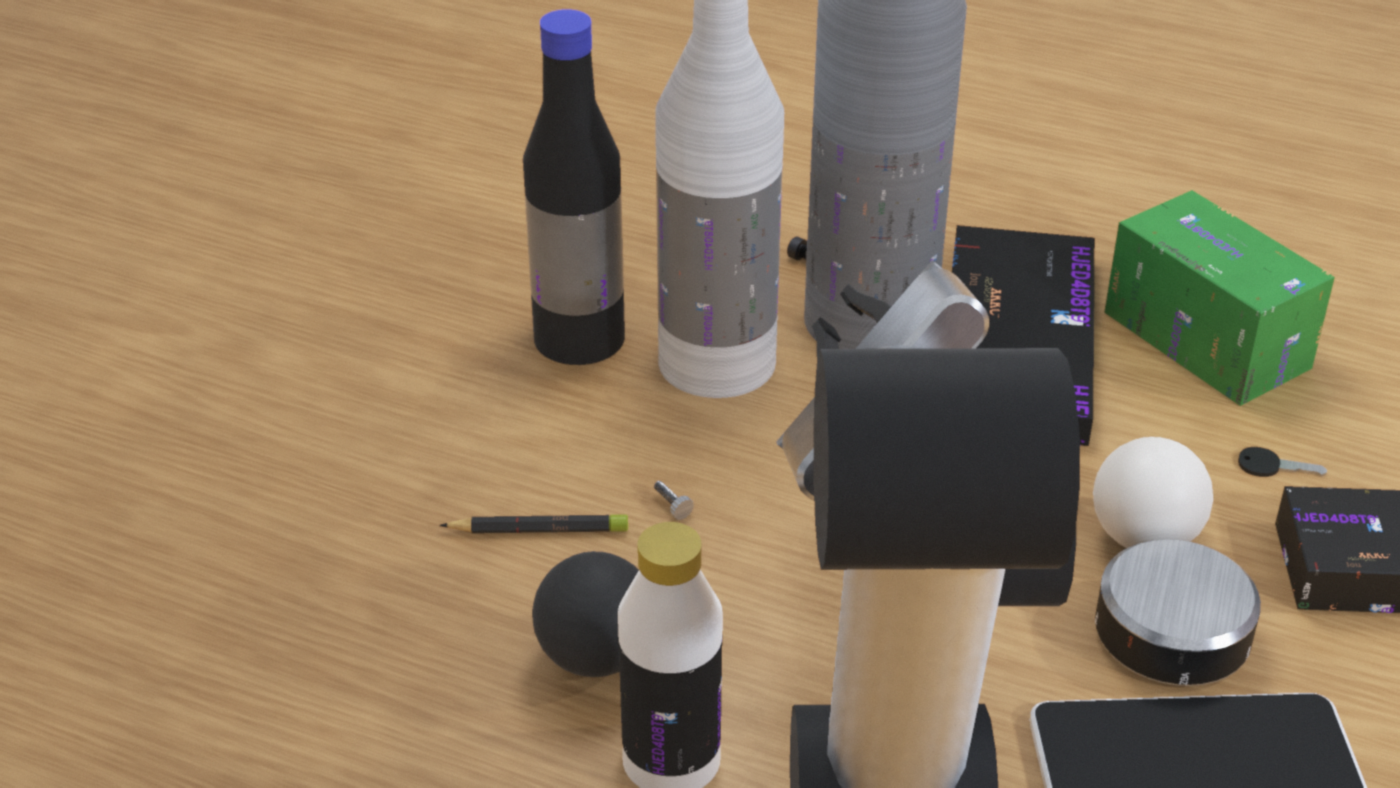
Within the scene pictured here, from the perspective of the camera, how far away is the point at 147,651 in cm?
108.0

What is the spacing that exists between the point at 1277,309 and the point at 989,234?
0.22 meters

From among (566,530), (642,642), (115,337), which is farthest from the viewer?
(115,337)

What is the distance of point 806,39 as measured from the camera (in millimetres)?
1618

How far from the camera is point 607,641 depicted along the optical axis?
40.38 inches

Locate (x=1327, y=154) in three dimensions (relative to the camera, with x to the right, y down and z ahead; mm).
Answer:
(469, -179, 1482)

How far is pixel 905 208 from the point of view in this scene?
1213 mm

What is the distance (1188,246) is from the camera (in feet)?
4.12

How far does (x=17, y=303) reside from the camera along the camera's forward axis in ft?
4.36

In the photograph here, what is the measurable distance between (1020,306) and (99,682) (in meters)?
0.62

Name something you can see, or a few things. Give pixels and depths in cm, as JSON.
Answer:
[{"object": "bottle", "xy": [670, 664], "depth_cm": 94.3}, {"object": "key", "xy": [1272, 463], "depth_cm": 120.0}]

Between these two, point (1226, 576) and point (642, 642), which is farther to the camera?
point (1226, 576)

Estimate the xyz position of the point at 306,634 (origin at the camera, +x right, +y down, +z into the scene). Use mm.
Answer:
(-216, 132, 1090)

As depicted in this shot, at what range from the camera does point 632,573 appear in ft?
3.42

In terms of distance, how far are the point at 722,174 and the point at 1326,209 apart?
1.693 ft

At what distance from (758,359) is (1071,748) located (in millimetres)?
343

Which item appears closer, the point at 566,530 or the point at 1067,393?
the point at 1067,393

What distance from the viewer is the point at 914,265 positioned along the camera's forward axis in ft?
4.08
